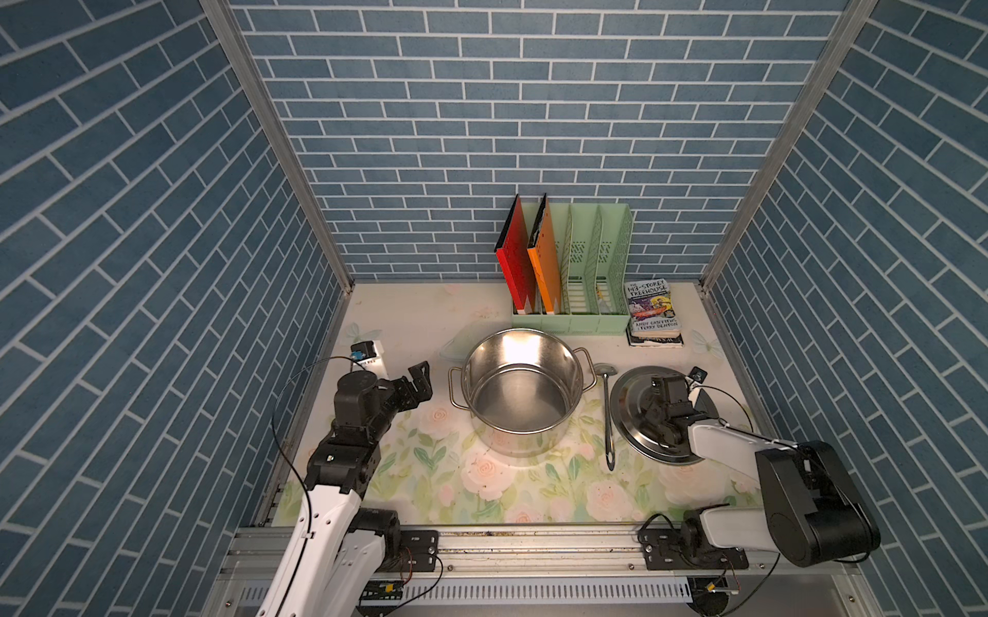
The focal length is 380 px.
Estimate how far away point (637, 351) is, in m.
1.07
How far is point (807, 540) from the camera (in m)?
0.42
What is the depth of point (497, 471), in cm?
85.2
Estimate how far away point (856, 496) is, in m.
0.45
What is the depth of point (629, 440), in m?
0.90
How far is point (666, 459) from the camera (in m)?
0.87
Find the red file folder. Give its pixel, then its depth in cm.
(512, 248), 90.2 cm
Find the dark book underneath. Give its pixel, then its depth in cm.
(677, 339), 106.8 cm
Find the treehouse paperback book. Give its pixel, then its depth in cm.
(652, 315), 108.6 cm
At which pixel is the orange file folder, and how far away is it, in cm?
(541, 246), 90.5 cm
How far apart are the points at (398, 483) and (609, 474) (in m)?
0.47
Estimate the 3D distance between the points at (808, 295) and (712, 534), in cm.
57.2
